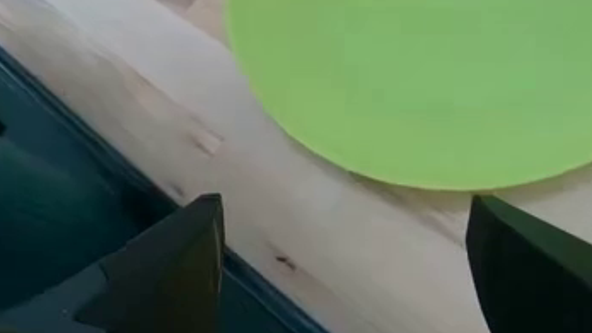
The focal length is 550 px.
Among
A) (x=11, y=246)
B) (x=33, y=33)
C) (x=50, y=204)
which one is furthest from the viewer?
(x=33, y=33)

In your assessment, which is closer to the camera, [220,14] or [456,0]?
[456,0]

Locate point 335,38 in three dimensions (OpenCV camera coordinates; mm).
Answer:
(21, -68, 292)

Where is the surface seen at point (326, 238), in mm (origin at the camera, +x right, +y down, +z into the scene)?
(15, 34, 268)

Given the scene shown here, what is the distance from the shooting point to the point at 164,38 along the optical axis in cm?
33.6

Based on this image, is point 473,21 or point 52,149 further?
point 52,149

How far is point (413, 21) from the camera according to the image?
0.28 metres

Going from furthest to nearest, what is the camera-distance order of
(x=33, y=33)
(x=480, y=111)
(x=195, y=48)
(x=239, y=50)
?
1. (x=33, y=33)
2. (x=195, y=48)
3. (x=239, y=50)
4. (x=480, y=111)

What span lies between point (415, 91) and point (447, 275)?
0.09m

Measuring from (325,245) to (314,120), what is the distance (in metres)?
0.06

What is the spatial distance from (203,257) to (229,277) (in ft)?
0.64

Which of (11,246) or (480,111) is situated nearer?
(11,246)

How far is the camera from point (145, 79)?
332 millimetres

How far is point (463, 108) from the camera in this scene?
0.856 ft

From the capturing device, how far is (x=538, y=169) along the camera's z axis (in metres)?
0.23

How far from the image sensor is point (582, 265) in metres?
0.08

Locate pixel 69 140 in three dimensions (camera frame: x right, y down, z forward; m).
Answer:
(-0.138, -0.016, 0.337)

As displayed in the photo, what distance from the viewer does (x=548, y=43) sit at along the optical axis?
0.834 ft

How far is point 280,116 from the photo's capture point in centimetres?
27.4

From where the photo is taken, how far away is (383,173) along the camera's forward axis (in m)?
0.26

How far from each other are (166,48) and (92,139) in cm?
6.9

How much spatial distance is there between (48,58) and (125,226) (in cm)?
14.8

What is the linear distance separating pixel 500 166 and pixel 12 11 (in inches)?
13.67
